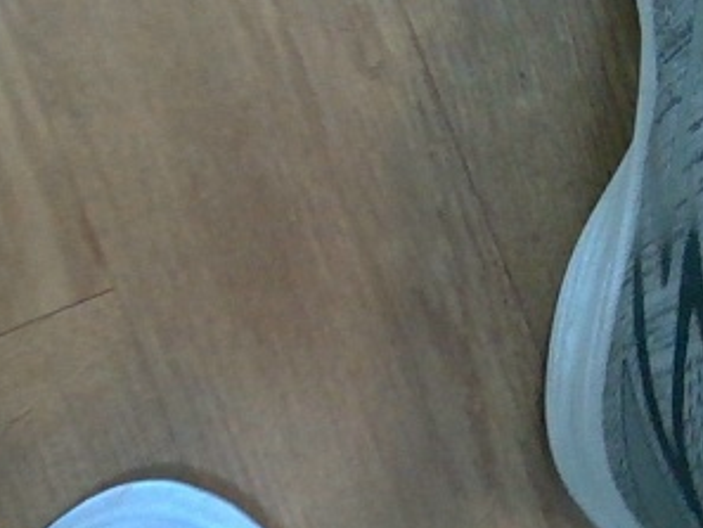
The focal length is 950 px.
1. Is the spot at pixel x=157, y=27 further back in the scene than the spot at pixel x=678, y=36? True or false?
true
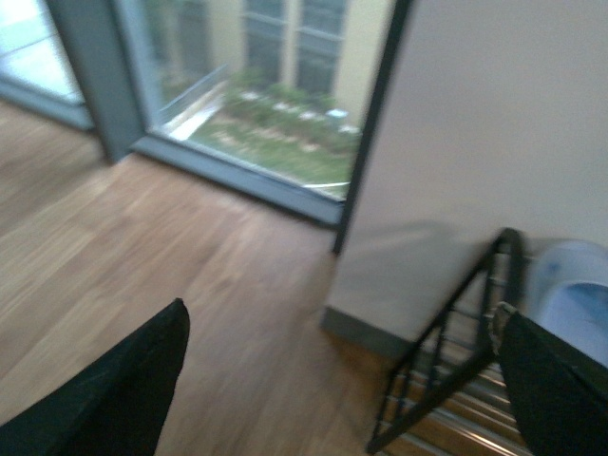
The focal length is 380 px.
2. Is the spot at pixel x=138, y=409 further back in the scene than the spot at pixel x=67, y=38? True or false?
false
